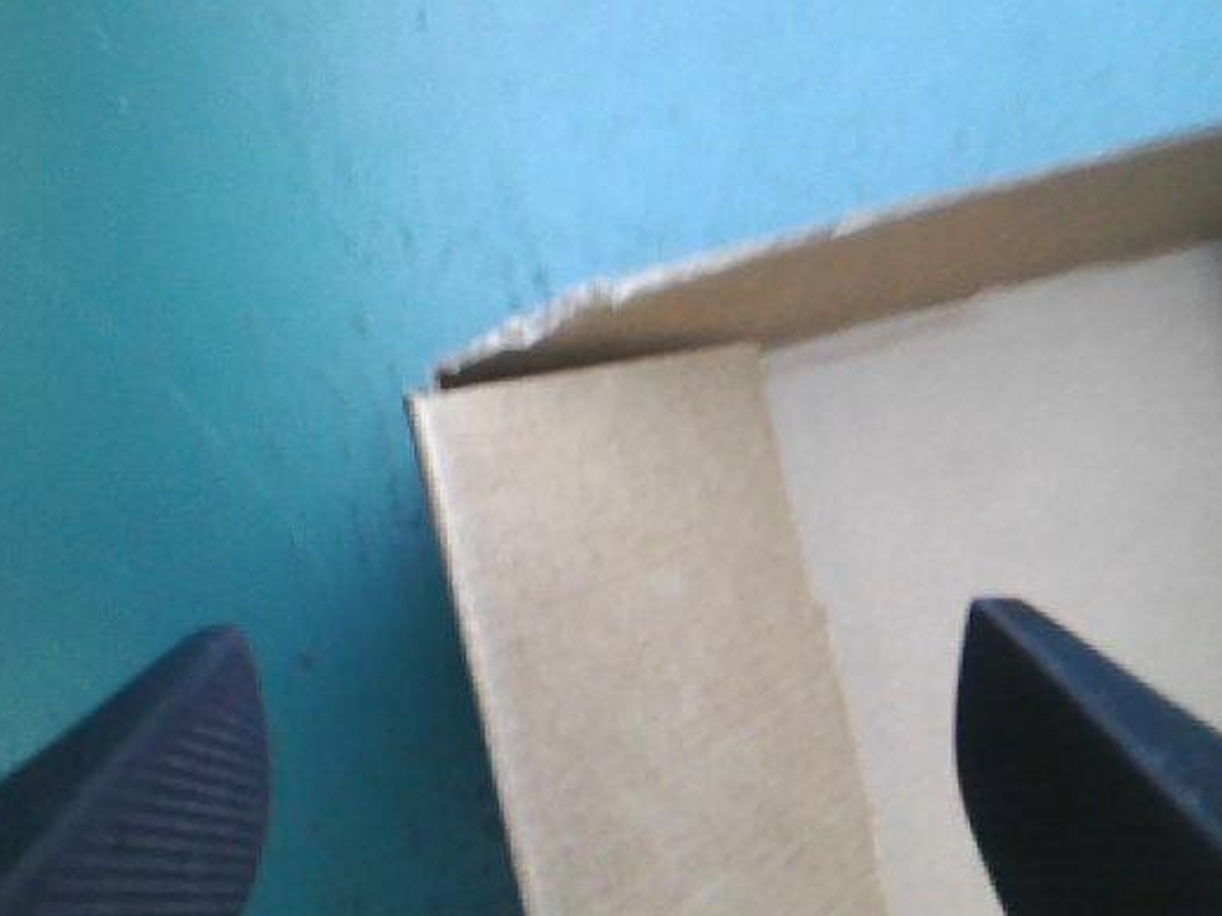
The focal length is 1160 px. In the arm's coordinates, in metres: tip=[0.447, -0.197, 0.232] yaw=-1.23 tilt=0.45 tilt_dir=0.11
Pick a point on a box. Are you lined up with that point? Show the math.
Box: pixel (886, 462)
Where the gripper would land: (541, 581)
Error right in the picture: about 0.079 m
Error up in the picture: about 0.024 m
Picture right, in the arm's axes = (cos(yaw), sin(yaw)) = (cos(-1.23), sin(-1.23)) = (0.334, -0.942)
Picture up, in the arm's axes = (-sin(yaw), cos(yaw)) = (0.942, 0.334)
Move = error right * picture right + error up * picture up = 0.079 * (0.334, -0.942) + 0.024 * (0.942, 0.334) = (0.049, -0.066) m
New position = tip + move = (0.447, -0.197) + (0.049, -0.066) = (0.496, -0.263) m
Distance to move = sqrt(0.049^2 + (-0.066)^2) = 0.082 m
Lined up (within 0.02 m)? 0.082 >= 0.02, so no
